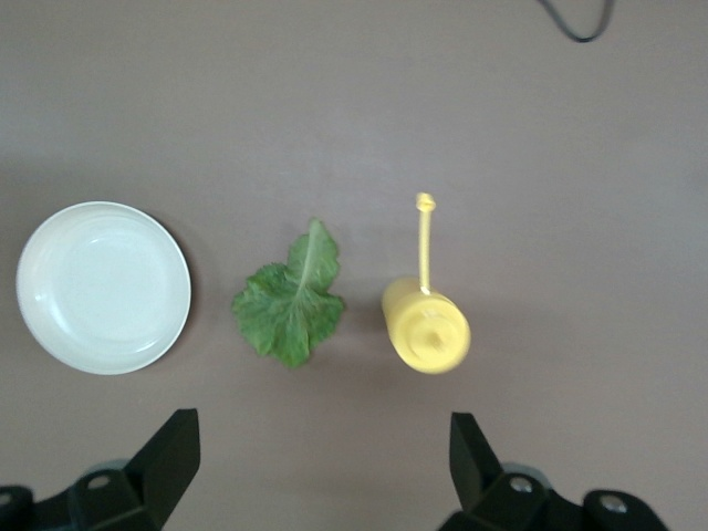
If the frame stays fixed, which way must the picture move to put the cream plate at 104,288 in the centre, left or right?

Right

After exchanging the positions of the yellow squeeze bottle at 428,329 and the leaf at 285,312, would the camera see the leaf at 285,312 as the nearer of the two?

Yes

If the gripper's shell got scuffed by the leaf at 285,312, which side, left or right in the camera's view, would the scuff least likely be on?

Right

Suppose the leaf at 285,312 is centered in the frame; which way should the camera turn to center the yellow squeeze bottle at 428,329 instead, left or right?

Right

Suppose the yellow squeeze bottle at 428,329 and the leaf at 285,312 were aligned directly in front of the lens, one behind the other. Which would hide the other, the leaf at 285,312 or the yellow squeeze bottle at 428,329?

The yellow squeeze bottle

